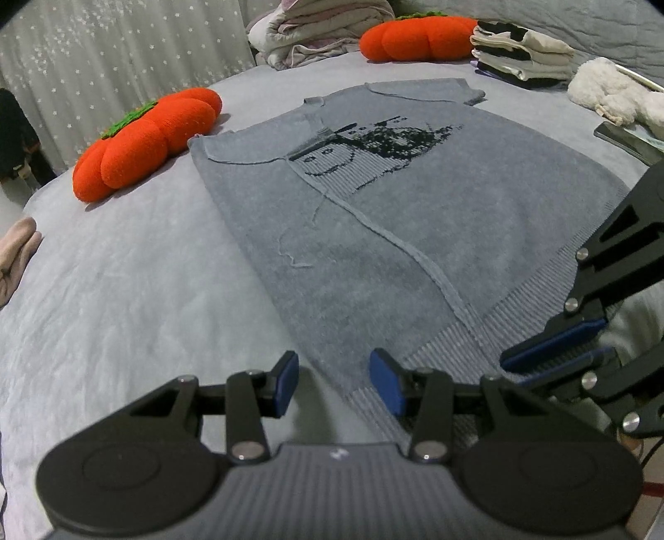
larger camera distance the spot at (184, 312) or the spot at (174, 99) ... The spot at (174, 99)
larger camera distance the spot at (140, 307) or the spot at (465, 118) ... The spot at (465, 118)
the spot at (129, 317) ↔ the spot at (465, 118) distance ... 44.2cm
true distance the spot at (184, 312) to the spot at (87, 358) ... 12.0cm
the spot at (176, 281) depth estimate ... 24.1cm
